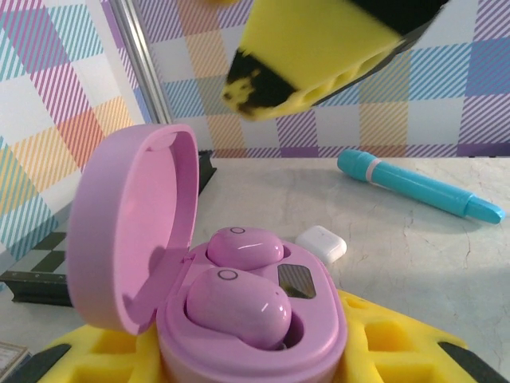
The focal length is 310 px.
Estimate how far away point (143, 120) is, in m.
0.751
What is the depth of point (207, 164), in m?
0.625
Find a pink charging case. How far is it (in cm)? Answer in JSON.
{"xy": [240, 336], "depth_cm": 5.4}
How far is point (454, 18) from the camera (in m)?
0.487
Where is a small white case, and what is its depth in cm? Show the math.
Pixel: (323, 242)
Edges: (305, 231), (341, 256)
Apparent span = √((341 - 305)² + (256 - 231)²) = 44 px
Physical span ≈ 5.3 cm
Distance from the camera = focal length × physical span / apparent span = 310 × 5.3 / 44 = 37.3 cm
